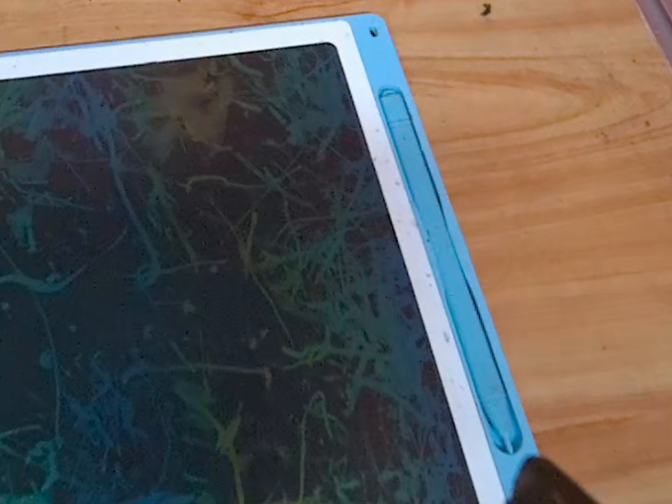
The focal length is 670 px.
| sensor-to-spot at pixel (146,496) distance | 201 mm |
| the spot at pixel (5,252) distance from lens | 205 mm |
| depth of the spot at pixel (240,435) | 214 mm |
| the spot at pixel (263,366) distance from viewpoint | 222 mm |
| line length the spot at pixel (191,96) to the spot at pixel (211,242) | 54 mm |
| range the spot at pixel (263,366) to the spot at pixel (5,252) | 91 mm |
| the spot at pixel (461,458) to the spot at pixel (146,496) dist | 98 mm |
| the spot at pixel (461,458) depth (from camera) | 233 mm |
